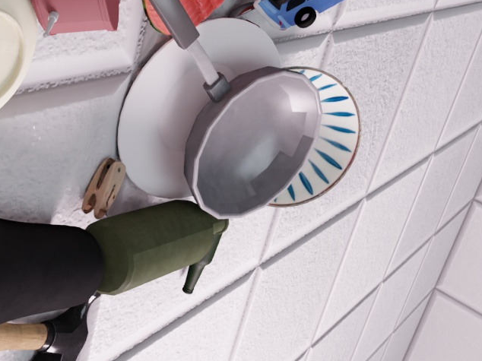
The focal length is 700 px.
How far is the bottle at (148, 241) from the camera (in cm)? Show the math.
Opposite edges: (103, 258), (227, 225)
Physical size ≈ 13.4 cm
Apparent size = √((227 - 103)² + (258 - 225)²) = 128 px
Distance from the camera = focal length · physical size / apparent size = 700 · 13.4 / 128 = 73.3 cm
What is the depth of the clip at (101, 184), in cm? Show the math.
Opposite edges: (120, 161), (94, 216)
Physical size ≈ 5.9 cm
Apparent size = √((120 - 94)² + (216 - 161)²) = 61 px
Distance from the camera = focal length · physical size / apparent size = 700 · 5.9 / 61 = 67.7 cm
